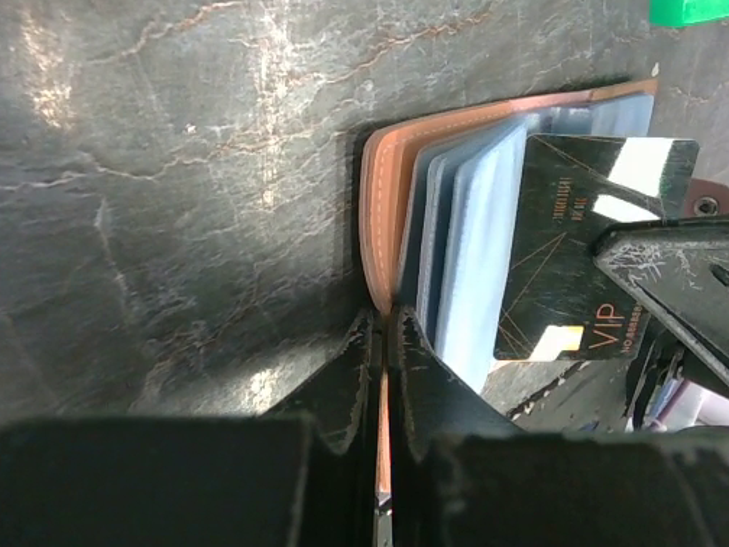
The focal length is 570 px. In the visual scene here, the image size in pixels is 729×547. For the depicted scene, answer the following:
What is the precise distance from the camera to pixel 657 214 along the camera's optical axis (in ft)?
0.585

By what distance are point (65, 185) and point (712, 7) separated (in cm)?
15.9

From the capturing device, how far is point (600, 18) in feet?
0.590

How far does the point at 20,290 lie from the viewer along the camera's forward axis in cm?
8.9

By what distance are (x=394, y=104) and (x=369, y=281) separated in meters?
0.043

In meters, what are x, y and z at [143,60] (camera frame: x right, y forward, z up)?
(-0.034, 0.088, 0.033)

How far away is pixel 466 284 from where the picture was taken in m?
0.155

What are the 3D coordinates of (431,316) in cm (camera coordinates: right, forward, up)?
(1.8, 15.5, -1.2)

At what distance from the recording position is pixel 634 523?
0.031 meters

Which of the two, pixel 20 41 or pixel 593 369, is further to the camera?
pixel 593 369

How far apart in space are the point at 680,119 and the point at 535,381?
0.150m

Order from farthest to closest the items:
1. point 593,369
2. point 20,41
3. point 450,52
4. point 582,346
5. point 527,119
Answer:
point 593,369 > point 582,346 > point 527,119 > point 450,52 > point 20,41

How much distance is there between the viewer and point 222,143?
0.336ft

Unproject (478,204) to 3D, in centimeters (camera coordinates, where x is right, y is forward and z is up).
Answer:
(2.9, 14.4, 1.8)

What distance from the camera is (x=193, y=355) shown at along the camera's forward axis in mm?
117

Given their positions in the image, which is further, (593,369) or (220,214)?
(593,369)

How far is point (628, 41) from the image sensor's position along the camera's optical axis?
0.658 feet

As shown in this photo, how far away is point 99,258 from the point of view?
0.313 feet

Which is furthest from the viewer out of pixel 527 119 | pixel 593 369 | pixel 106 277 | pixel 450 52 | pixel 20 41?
pixel 593 369

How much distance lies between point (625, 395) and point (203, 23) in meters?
0.395

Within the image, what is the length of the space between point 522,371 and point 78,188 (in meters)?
0.205

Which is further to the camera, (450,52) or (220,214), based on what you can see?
(450,52)

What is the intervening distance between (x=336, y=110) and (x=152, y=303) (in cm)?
5.3
